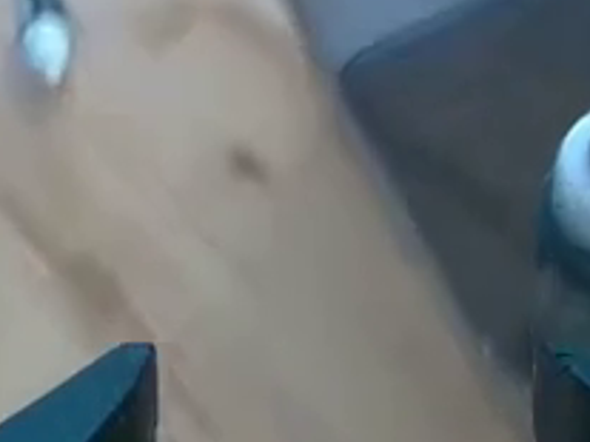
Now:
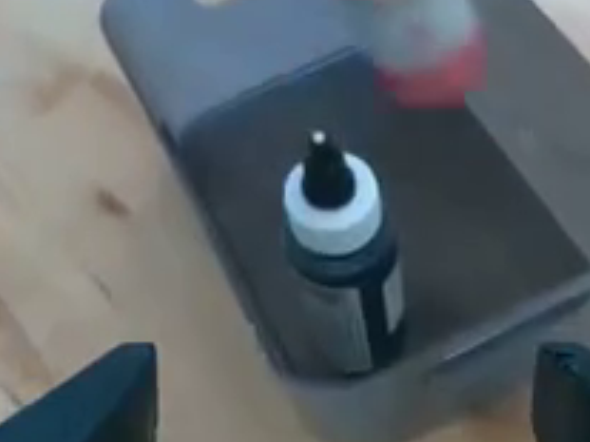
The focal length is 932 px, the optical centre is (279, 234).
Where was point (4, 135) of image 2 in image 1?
[111, 79]
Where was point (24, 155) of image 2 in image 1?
[136, 102]
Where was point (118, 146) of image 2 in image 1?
[253, 92]
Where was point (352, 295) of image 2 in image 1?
out of view
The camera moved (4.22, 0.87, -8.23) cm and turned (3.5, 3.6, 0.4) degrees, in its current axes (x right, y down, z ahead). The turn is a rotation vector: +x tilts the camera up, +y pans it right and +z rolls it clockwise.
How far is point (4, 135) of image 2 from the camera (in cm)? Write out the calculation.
In image 1: (111, 79)
Lens distortion: small
Without the rotation = (111, 79) rotated by (-3.5, -3.6, -0.4) degrees = (51, 137)
Parallax in x = 51 - 4 = 47 px
Pixels from centre = 51 - 279 = -228 px
Depth = (focal length · move right - pixels from centre · move ahead) / parallax = (932 · 4.22 - (-228) · (-8.23)) / 47 = (3933.04 - 1876.44) / 47 = 2056.6 / 47 = 43.8 cm
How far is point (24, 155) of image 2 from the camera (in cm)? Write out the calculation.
In image 1: (136, 102)
Lens distortion: small
Without the rotation = (136, 102) rotated by (-3.5, -3.6, -0.4) degrees = (76, 160)
Parallax in x = 76 - 24 = 52 px
Pixels from centre = 76 - 279 = -203 px
Depth = (focal length · move right - pixels from centre · move ahead) / parallax = (932 · 4.22 - (-203) · (-8.23)) / 52 = (3933.04 - 1670.69) / 52 = 2262.35 / 52 = 43.5 cm
